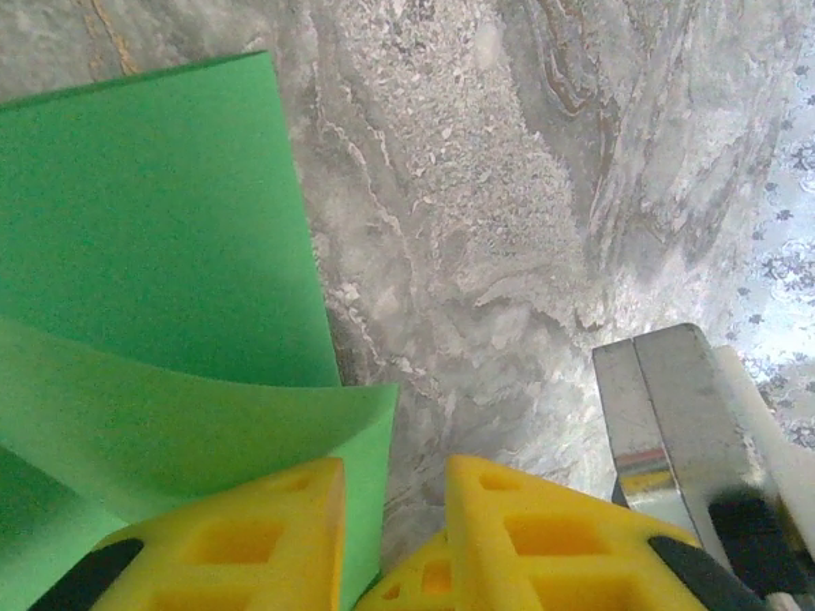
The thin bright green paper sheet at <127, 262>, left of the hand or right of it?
left

